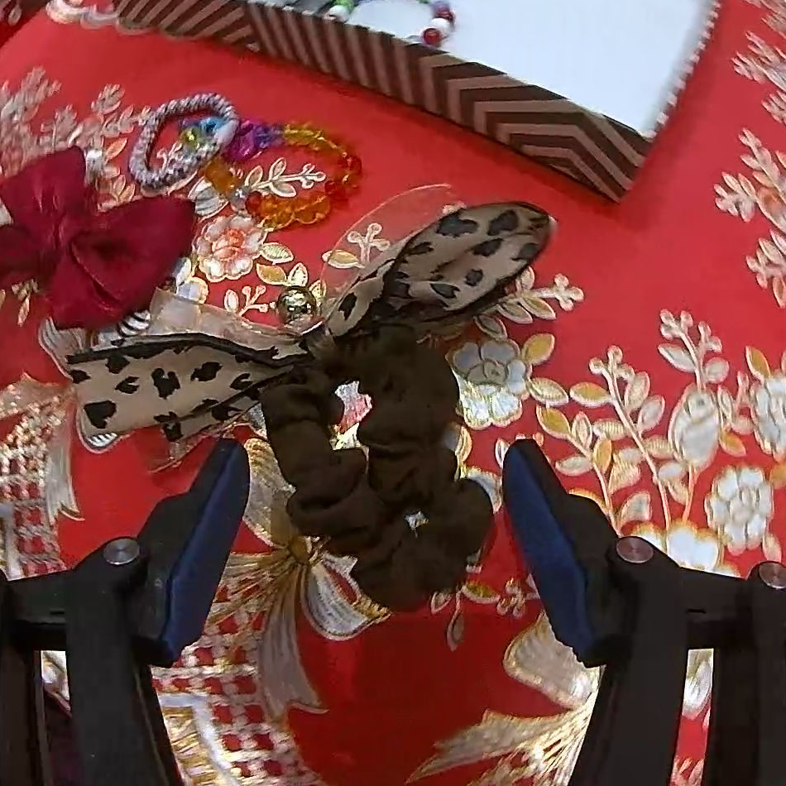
The camera sees the striped tray at column 530, row 119 at a depth of 16.1 cm.
Comparing the dark red bow at column 98, row 268 with the brown scrunchie at column 356, row 500, the object at greater depth is the dark red bow.
The breadth of the brown scrunchie at column 356, row 500 is about 4.4 cm.
The estimated distance from the dark red bow at column 98, row 268 to the striped tray at column 530, row 119 is 16.5 cm.
